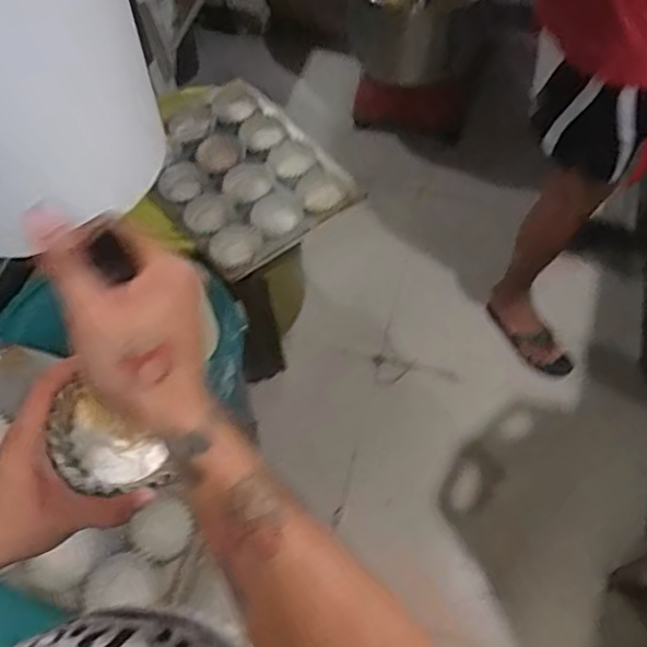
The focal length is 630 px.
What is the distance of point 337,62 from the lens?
197.1 centimetres

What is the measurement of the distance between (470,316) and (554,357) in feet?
0.749

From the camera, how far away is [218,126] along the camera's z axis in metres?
1.285

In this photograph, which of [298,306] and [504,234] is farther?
[504,234]

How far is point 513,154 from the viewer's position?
72.16 inches

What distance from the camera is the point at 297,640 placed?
322 mm

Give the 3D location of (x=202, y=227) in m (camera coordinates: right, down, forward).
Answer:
(-0.228, -0.180, 1.187)

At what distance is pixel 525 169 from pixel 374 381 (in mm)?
794

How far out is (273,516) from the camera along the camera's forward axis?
340mm

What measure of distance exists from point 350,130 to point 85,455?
170.5cm

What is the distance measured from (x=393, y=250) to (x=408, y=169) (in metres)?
0.459

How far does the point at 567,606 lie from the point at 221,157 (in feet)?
3.819

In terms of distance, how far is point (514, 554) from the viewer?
1.388m

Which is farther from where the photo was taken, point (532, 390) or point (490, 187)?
point (490, 187)

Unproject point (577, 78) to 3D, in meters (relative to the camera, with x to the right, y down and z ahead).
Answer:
(0.422, -0.407, 1.046)

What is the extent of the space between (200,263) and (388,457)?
2.183 feet

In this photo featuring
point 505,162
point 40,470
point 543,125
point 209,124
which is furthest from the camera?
point 505,162

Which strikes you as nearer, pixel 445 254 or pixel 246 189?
pixel 246 189

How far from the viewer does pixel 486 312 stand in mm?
1625

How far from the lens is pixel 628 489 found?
138.4cm

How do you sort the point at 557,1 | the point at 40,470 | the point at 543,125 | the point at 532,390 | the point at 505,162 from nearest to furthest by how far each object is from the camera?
the point at 40,470, the point at 557,1, the point at 543,125, the point at 532,390, the point at 505,162

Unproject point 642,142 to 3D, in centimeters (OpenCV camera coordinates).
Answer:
(56.7, -32.2, 112.1)

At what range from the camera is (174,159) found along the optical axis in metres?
1.241
